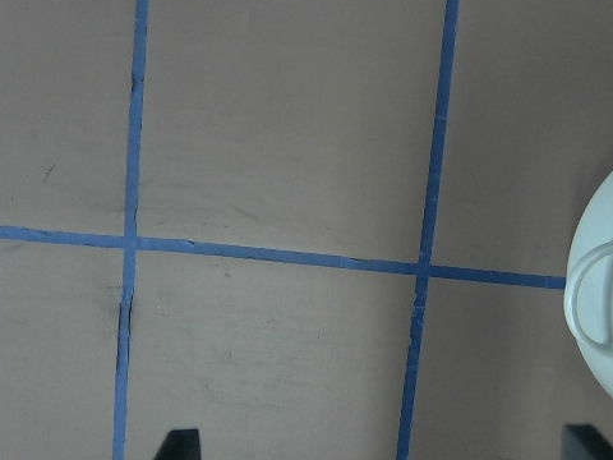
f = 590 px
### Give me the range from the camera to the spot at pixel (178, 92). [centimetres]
I'd say 47.0 cm.

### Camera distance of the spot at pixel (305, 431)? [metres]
About 0.495 m from the camera.

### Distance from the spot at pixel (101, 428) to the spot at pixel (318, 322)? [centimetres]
Best guess: 20.7 cm.

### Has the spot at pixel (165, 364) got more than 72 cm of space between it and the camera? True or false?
False.

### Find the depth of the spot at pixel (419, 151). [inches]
About 18.1 in from the camera.

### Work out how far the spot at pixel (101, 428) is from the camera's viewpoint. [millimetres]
Depth: 510 mm.

